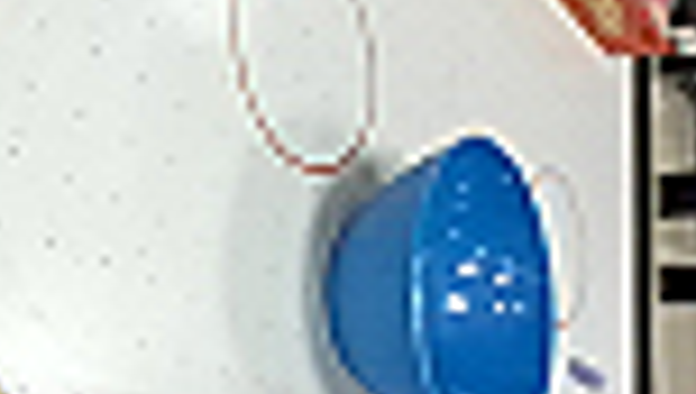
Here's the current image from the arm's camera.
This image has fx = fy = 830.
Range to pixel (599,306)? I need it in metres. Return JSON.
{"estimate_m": 0.795}
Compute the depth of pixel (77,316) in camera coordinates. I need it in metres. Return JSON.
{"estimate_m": 0.295}
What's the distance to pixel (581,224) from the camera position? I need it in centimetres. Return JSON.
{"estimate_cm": 77.5}
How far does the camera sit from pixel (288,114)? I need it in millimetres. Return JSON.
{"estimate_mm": 419}
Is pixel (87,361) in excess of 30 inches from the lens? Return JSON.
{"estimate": false}
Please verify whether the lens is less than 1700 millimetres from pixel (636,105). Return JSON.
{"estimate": true}
